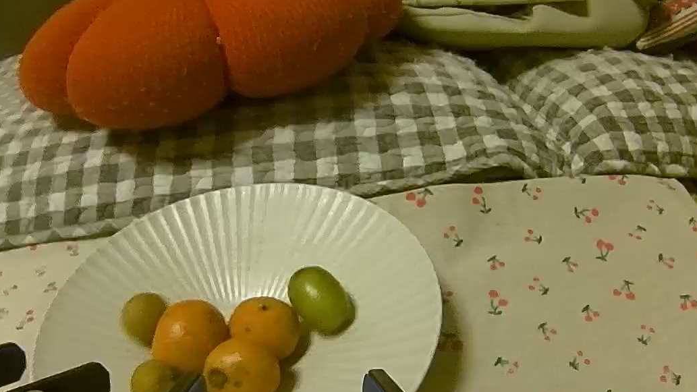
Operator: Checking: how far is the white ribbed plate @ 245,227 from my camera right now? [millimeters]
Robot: 312 millimetres.
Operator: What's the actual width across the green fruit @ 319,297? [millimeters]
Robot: 27 millimetres.
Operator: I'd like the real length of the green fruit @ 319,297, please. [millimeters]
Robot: 39 millimetres.
